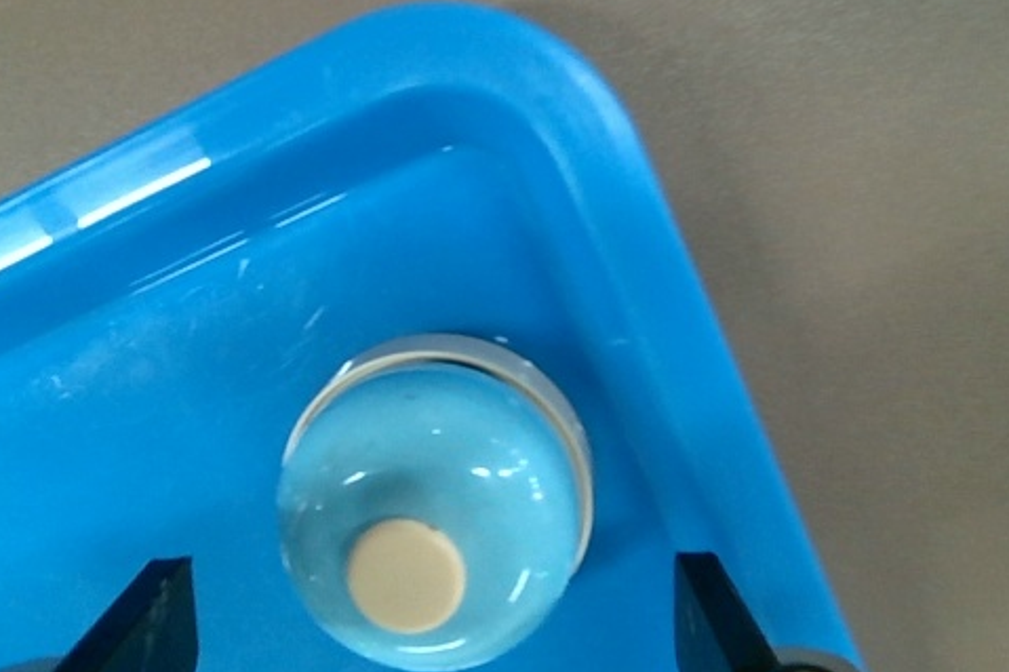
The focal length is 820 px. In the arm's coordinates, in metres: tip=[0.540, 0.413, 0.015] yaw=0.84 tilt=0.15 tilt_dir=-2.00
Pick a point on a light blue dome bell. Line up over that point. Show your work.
Light blue dome bell: at (437, 500)
Where the gripper would land: (433, 569)
Gap right in the image ~ 0.005 m
Gap up in the image ~ 0.025 m
Image right, in the arm's axes = (cos(yaw), sin(yaw)) = (cos(0.84), sin(0.84)) = (0.667, 0.745)
Image up, in the arm's axes = (-sin(yaw), cos(yaw)) = (-0.745, 0.667)
Move = gap right * image right + gap up * image up = 0.005 * (0.667, 0.745) + 0.025 * (-0.745, 0.667) = (-0.015, 0.020) m
Goal = tip + move = (0.540, 0.413) + (-0.015, 0.020) = (0.525, 0.433) m
Distance to move = sqrt((-0.015)**2 + 0.020**2) = 0.025 m
Lined up already (within 0.02 m)? 0.025 >= 0.02, so no
